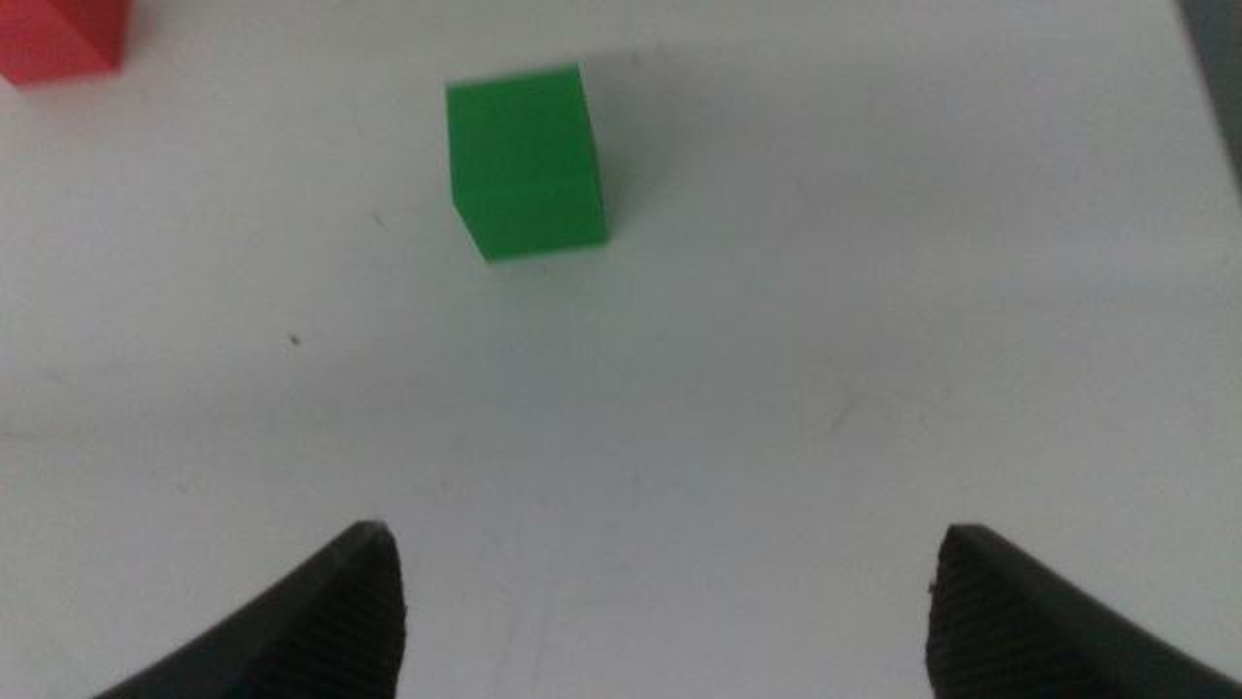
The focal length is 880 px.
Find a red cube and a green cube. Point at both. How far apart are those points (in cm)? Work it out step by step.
Red cube: at (63, 39), depth ≈ 38.5 cm
Green cube: at (524, 164), depth ≈ 31.9 cm
Gap in the image plane ≈ 22.0 cm
Depth gap = 38.5 − 31.9 = 6.6 cm
Distance = √(gap in the image plane² + depth gap²) = √(22.0² + 6.6²) = 23.0 cm
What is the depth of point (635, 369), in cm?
33.6
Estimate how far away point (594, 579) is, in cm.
31.0
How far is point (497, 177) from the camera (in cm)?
31.7
